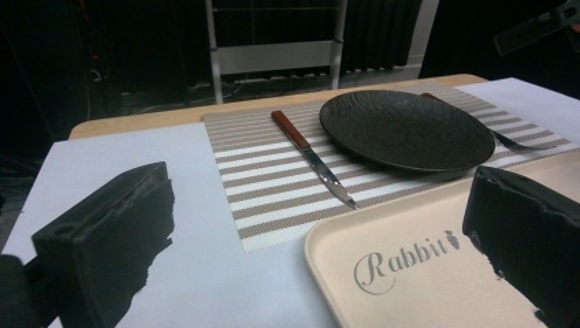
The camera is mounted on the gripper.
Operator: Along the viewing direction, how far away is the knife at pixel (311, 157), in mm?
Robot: ~334 mm
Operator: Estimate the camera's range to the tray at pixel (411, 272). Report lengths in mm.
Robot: ~217 mm
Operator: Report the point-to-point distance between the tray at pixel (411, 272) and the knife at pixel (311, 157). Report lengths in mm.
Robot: ~160 mm
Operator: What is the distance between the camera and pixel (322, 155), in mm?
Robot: ~346 mm
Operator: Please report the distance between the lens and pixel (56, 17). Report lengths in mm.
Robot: ~1095 mm
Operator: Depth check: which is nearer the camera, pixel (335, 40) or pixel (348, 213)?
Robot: pixel (348, 213)
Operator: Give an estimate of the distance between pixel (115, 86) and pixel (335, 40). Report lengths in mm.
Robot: ~1336 mm
